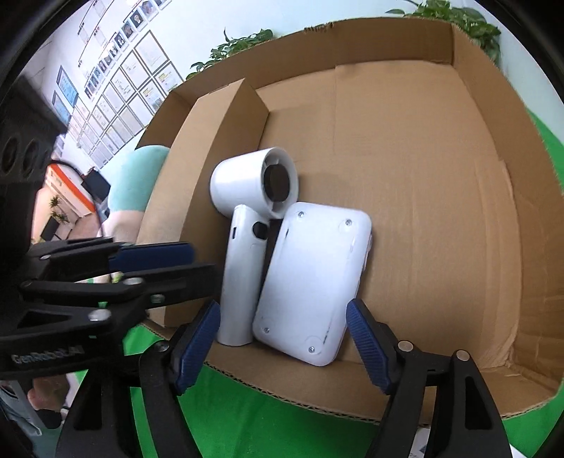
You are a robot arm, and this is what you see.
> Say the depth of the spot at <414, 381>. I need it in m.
0.045 meters.
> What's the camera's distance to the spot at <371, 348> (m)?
0.072 meters.
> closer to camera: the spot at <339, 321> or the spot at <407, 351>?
The spot at <407, 351>.
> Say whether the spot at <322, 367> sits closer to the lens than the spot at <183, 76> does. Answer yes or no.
Yes.
